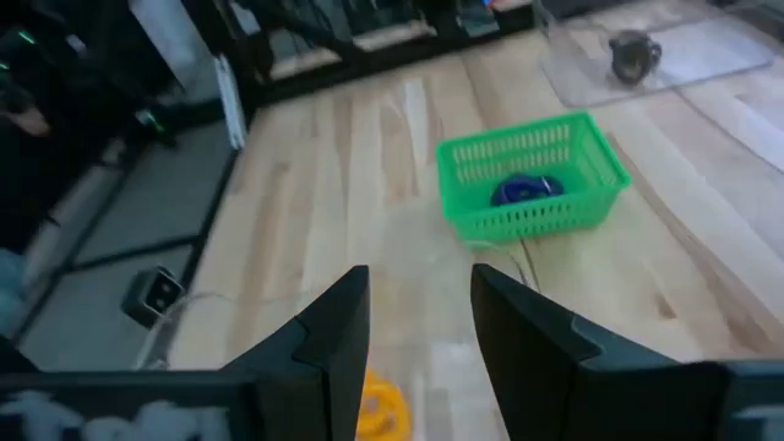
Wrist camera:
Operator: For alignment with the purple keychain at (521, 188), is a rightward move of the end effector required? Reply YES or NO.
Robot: YES
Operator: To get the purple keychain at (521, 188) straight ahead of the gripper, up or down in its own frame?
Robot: down
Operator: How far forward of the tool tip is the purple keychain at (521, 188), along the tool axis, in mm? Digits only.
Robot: 277
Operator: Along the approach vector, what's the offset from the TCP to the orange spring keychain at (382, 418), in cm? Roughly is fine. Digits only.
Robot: 12
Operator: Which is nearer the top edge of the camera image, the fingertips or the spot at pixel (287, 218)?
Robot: the spot at pixel (287, 218)
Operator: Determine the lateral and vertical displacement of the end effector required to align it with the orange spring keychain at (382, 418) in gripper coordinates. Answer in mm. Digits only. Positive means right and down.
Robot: (-16, 179)
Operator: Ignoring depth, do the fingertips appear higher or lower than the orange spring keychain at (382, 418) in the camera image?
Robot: higher
